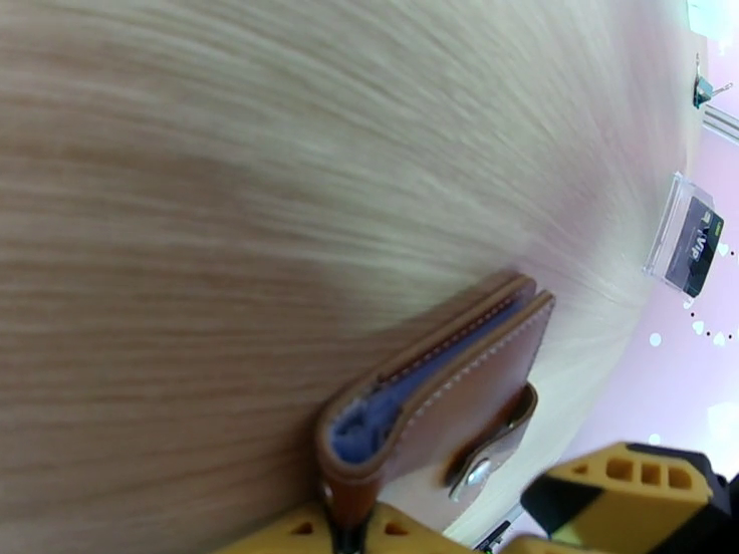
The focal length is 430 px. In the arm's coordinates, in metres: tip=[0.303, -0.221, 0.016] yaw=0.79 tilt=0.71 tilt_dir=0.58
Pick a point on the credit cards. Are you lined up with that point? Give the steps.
Credit cards: at (690, 233)
Spot straight below the gripper: (326, 495)
Error right in the image ≈ 0.416 m
Error up in the image ≈ -0.012 m (as if seen from straight overhead; perspective puts the point's pixel above the landing spot)
Image right, in the arm's axes = (cos(yaw), sin(yaw)) = (cos(0.79), sin(0.79)) = (0.704, 0.710)
Image up, in the arm's axes = (-sin(yaw), cos(yaw)) = (-0.710, 0.704)
Move = error right * image right + error up * image up = 0.416 * (0.704, 0.710) + (-0.012) * (-0.710, 0.704) = (0.301, 0.287) m
Goal = tip + move = (0.303, -0.221) + (0.301, 0.287) = (0.604, 0.066) m
Length of the move = sqrt(0.301^2 + 0.287^2) = 0.416 m
Lined up (within 0.02 m)? 0.416 >= 0.02, so no
